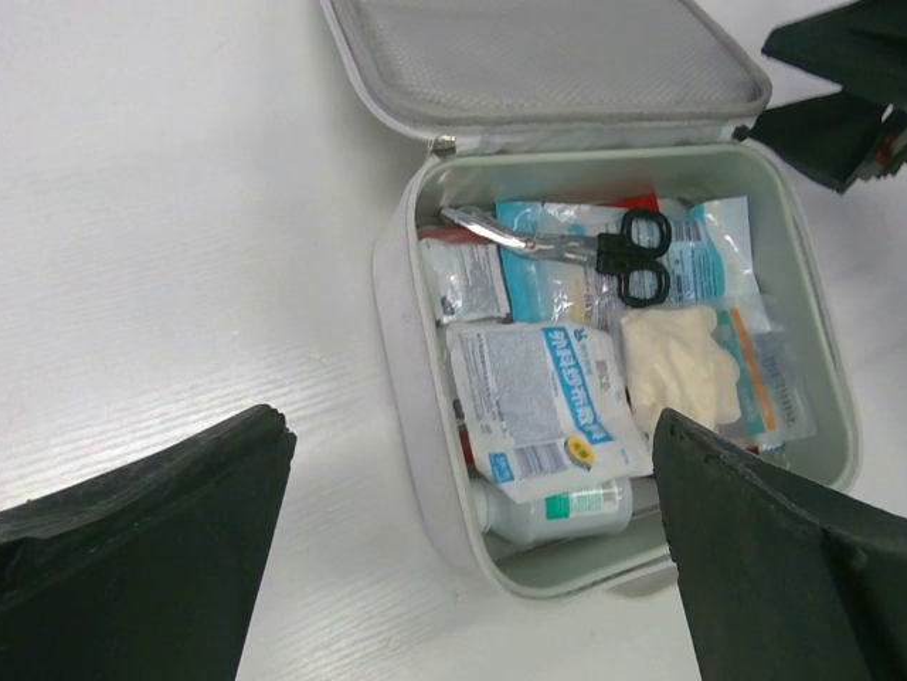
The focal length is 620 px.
Is the medicine kit at 577,100 less than 19cm from where the fingers end?
Answer: No.
In which direction and by how much should the end effector translate sideways to align with the bottle at 590,511? A rough figure will do.
Answer: Right: 6cm.
From the camera, how far is the bottle at 590,511? A rough figure will do.
Answer: 33cm.
